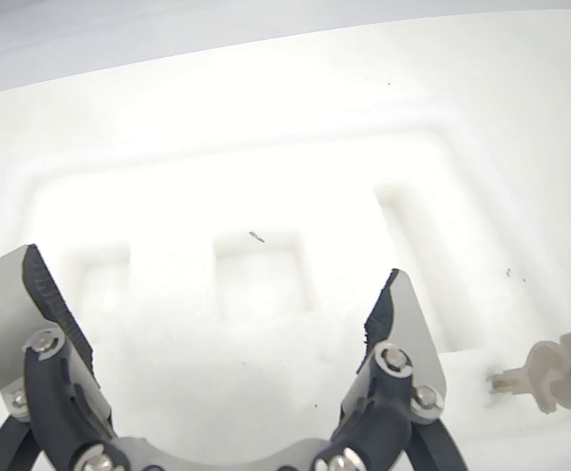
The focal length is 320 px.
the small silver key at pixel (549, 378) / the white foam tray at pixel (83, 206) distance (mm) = 238
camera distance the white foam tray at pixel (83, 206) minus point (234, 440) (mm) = 60
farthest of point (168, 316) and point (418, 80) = point (418, 80)
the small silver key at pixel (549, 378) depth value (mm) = 127
